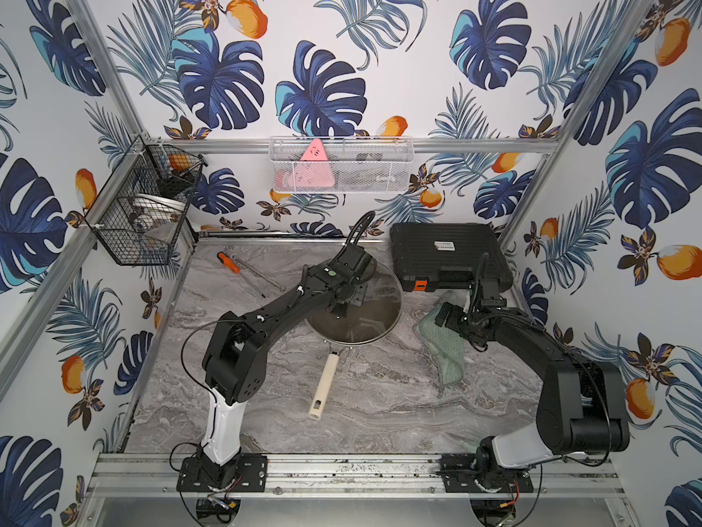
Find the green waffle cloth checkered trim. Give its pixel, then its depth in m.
(446, 347), 0.944 m
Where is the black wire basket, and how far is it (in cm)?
(137, 217), 85.9 cm
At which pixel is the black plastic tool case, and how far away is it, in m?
(434, 255), 1.113 m
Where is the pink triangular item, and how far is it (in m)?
(313, 168), 0.932 m
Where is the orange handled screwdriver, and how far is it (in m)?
(222, 257), 1.162 m
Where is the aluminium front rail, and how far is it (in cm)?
(114, 473), 77.5 cm
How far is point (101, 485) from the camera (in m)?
0.75
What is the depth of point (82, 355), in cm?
72.9
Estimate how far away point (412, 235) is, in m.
1.20
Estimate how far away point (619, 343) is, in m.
0.76
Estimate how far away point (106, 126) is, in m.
0.82
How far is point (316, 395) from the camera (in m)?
0.77
